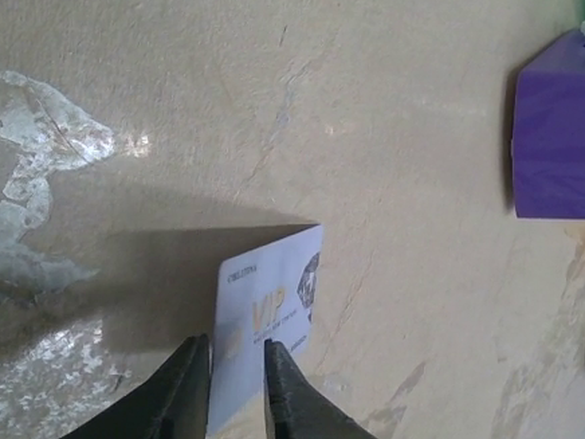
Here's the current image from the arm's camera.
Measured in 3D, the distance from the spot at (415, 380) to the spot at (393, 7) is 7.9 inches.
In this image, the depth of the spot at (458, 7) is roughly 9.9 inches.
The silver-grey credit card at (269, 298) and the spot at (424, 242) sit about 4.4 inches from each other.
